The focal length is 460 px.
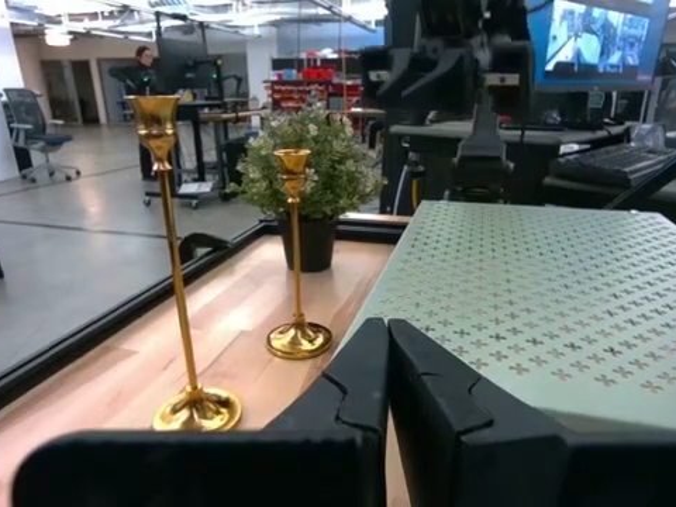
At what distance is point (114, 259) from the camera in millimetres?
2675

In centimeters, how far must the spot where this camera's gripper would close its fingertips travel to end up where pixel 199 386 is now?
34.0

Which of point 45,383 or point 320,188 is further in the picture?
point 320,188

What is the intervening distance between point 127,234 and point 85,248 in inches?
11.02

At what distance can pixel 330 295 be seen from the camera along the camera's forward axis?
21.98 inches

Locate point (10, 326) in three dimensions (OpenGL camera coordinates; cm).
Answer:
(-147.5, -32.7, -205.9)

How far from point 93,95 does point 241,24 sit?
6.075 ft

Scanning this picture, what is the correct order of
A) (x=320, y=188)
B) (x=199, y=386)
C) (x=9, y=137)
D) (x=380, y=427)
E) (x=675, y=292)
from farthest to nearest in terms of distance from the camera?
(x=9, y=137), (x=320, y=188), (x=199, y=386), (x=675, y=292), (x=380, y=427)

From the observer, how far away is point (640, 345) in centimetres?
20.9

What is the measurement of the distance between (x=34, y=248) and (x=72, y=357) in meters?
2.958

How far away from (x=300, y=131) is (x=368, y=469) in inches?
21.84

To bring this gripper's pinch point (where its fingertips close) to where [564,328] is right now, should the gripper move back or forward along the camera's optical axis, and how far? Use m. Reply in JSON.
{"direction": "forward", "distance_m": 0.115}

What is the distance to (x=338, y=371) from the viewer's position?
76mm

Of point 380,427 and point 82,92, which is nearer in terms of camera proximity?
point 380,427

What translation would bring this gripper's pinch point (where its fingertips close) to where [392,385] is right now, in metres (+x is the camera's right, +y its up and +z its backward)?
(-0.002, -0.006, 0.021)

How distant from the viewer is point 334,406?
0.211 ft

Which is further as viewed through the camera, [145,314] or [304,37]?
[304,37]

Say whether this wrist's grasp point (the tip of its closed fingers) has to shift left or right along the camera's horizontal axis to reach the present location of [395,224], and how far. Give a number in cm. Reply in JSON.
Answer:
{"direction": "right", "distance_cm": 8.3}

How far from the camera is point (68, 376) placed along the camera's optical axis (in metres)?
0.421

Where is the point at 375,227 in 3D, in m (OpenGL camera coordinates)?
(0.062, 0.043, -0.753)

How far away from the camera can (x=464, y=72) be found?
38.6 cm

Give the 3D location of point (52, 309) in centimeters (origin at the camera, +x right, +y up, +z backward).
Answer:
(-136.4, -26.7, -219.0)

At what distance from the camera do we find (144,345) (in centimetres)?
46.3

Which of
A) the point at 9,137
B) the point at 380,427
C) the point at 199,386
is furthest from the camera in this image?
the point at 9,137

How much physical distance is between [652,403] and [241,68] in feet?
14.881

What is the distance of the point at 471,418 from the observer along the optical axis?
6.1 centimetres

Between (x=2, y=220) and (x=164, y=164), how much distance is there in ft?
13.033
